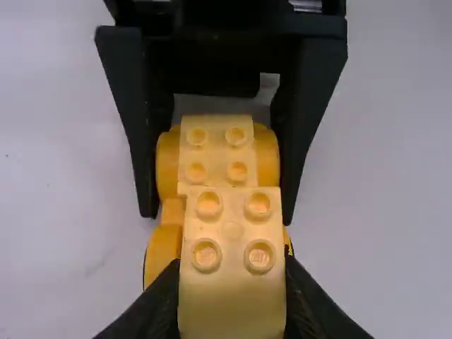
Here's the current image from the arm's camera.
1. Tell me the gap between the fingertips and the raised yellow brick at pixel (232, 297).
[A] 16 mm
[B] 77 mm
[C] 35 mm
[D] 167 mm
[A] 16 mm
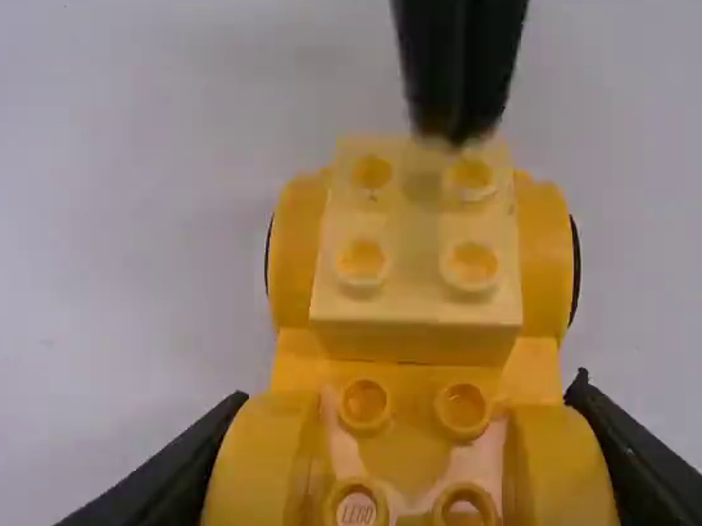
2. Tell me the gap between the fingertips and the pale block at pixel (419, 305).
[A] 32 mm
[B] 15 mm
[A] 32 mm
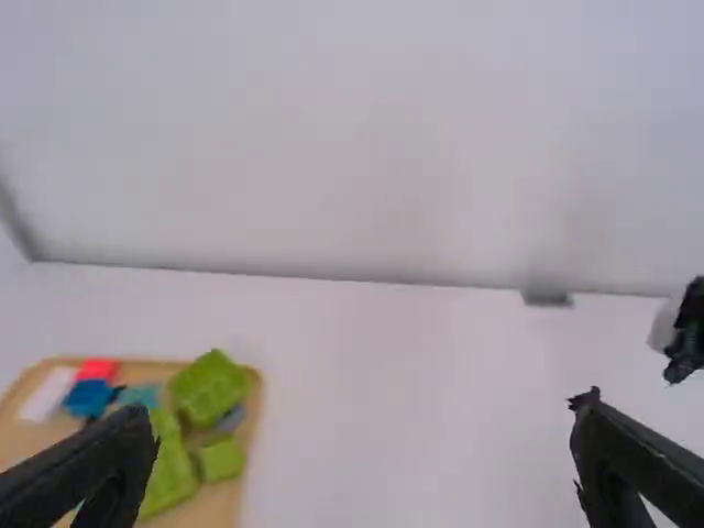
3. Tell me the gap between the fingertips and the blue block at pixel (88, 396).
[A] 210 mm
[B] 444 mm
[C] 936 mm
[B] 444 mm
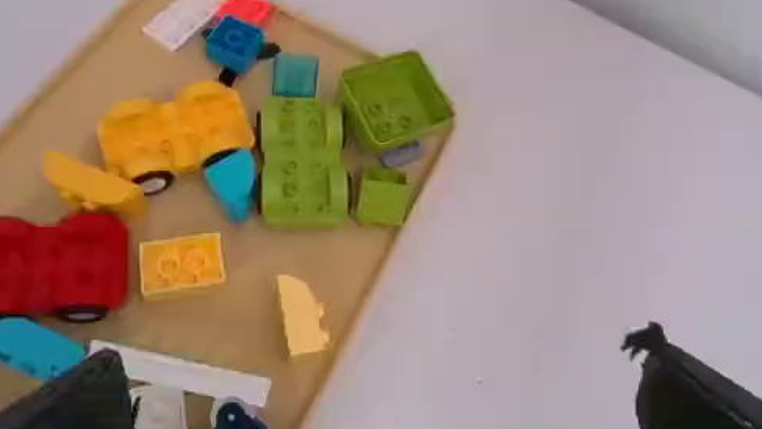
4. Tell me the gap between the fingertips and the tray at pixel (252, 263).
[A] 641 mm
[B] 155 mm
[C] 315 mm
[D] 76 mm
[C] 315 mm
